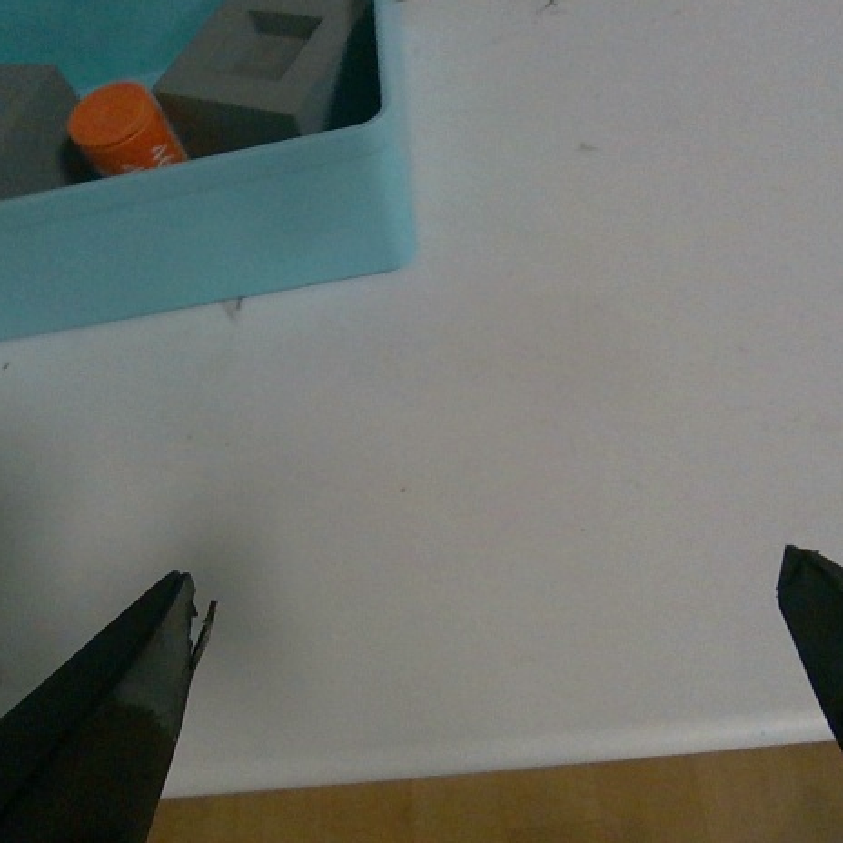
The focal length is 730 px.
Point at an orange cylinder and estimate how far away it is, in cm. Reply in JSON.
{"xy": [119, 126], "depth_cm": 36.5}
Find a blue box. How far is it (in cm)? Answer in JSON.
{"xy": [300, 211], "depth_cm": 33.7}
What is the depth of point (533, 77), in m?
0.441
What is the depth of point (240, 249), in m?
0.360
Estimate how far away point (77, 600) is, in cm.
33.8
